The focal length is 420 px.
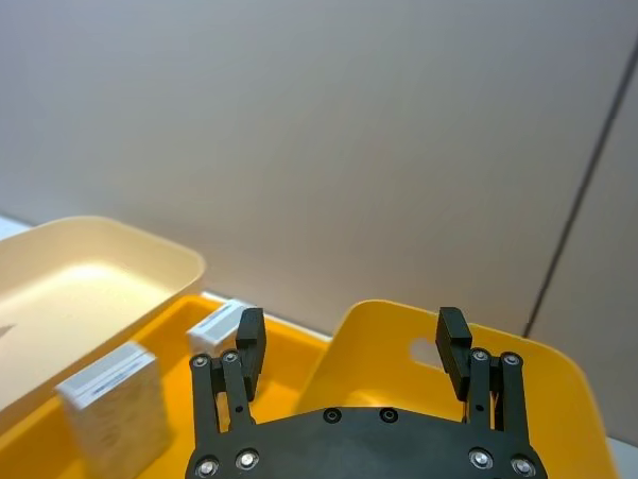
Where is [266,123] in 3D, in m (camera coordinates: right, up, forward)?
(-0.055, 0.124, 0.446)

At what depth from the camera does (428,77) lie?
36.4 cm

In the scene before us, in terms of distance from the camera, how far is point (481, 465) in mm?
109

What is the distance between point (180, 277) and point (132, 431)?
0.789ft

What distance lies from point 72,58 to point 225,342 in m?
0.422

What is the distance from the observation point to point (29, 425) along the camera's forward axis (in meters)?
0.303

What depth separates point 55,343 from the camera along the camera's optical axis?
0.474m

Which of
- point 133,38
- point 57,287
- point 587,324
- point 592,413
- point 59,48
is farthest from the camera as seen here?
point 57,287

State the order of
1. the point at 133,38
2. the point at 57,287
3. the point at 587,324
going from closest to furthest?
the point at 587,324, the point at 133,38, the point at 57,287

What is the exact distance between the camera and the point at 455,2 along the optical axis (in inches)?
13.10

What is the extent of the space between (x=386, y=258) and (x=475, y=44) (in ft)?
0.729

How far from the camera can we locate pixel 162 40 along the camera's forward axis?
458 mm

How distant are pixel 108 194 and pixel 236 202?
0.219 m

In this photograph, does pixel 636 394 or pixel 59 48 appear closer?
pixel 636 394

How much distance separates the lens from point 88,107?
54.4cm

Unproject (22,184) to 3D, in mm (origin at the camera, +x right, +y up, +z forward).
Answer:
(-476, 89, 673)

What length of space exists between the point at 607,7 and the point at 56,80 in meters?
0.609

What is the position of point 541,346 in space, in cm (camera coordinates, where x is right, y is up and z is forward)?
(19.6, -9.4, 36.0)

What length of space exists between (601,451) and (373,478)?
0.253 m

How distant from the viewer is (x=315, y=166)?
44.3 cm

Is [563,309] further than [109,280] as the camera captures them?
No

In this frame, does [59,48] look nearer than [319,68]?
No

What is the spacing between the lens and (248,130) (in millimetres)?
459
